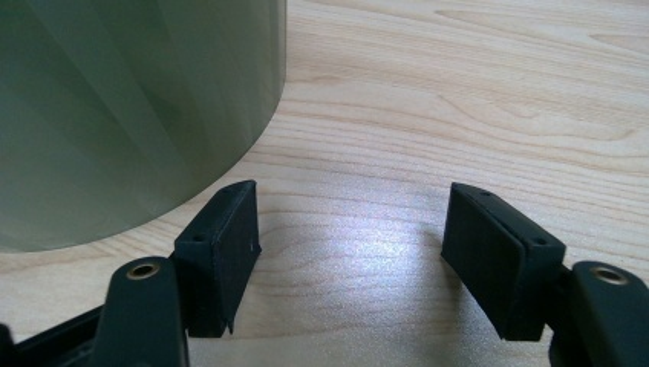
Depth estimate for the spot at <293, 164>, please. Answer in cm.

12.5

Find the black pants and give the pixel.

No black pants in this image

The spot at <172, 60> closer than the spot at <620, 144>? (Y/N)

Y

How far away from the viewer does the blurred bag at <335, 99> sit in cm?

Not in the image

Where in the image can you see a green bucket?

<129, 107>

